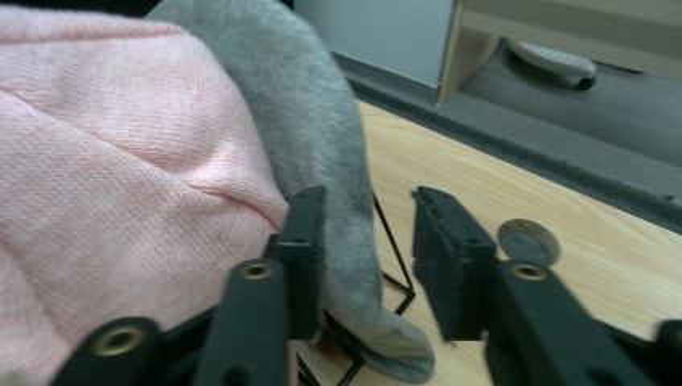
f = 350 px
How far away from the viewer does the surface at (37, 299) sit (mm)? 91
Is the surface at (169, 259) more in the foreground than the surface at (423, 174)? Yes
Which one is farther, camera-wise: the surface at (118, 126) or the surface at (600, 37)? surface at (600, 37)
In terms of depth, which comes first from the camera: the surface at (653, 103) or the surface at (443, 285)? surface at (443, 285)
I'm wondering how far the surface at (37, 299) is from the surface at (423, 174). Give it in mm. 304
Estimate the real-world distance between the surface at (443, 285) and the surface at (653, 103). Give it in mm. 1838
